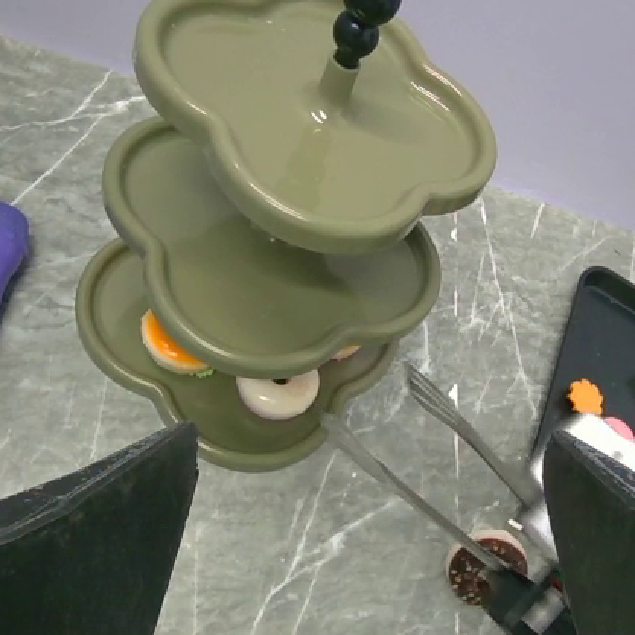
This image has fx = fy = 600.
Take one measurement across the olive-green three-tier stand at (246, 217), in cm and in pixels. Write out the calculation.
Real size: about 23.8 cm
Endpoints: (103, 183), (438, 264)
Size in the image = sqrt((438 - 103)^2 + (264 - 183)^2) = 345 px
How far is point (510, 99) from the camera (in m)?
0.631
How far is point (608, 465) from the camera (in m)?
0.116
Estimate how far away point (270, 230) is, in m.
0.287
